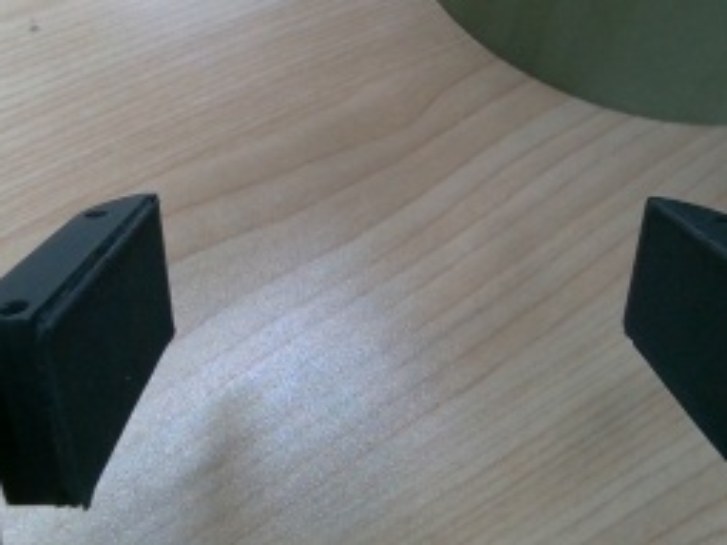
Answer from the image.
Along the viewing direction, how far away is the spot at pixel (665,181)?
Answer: 16.4 cm
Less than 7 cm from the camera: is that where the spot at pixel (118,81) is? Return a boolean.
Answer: false
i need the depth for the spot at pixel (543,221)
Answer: 15.7 cm
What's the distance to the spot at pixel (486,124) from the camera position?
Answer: 17.0 cm
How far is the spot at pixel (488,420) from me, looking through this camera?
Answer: 13.4 cm
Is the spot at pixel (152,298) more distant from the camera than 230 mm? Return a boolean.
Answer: false
